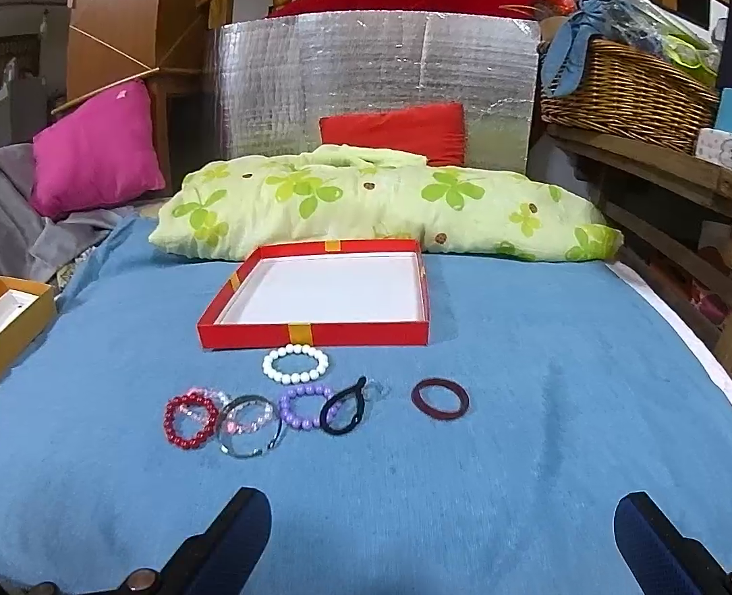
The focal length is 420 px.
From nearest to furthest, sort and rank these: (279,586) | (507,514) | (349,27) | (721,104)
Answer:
(279,586) → (507,514) → (721,104) → (349,27)

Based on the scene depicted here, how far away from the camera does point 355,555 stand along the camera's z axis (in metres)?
0.252

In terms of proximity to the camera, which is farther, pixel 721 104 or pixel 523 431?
pixel 721 104

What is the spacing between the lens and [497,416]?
34.0cm

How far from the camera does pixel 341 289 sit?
1.854 ft

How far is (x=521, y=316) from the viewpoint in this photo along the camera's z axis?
1.636 feet

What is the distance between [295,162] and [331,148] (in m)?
0.196

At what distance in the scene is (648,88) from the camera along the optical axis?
635mm

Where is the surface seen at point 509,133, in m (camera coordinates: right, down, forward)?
(0.397, -0.503, 1.112)

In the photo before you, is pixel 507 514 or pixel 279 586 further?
pixel 507 514

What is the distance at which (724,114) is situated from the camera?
54.8 centimetres

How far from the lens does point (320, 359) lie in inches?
16.43

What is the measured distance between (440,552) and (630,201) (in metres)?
1.195

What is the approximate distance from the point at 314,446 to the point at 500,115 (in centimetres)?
110.6

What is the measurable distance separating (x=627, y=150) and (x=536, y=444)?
2.086 feet

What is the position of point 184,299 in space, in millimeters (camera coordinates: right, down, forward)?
(-278, -7, 591)

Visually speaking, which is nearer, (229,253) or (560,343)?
(560,343)

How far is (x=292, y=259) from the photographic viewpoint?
676 mm

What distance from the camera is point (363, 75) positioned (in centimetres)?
112.0

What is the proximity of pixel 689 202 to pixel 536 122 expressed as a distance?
19.83 inches

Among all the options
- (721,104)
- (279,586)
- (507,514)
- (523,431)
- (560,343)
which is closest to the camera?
(279,586)

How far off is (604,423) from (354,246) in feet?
1.523

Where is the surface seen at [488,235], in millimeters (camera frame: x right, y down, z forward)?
(194, -104, 646)
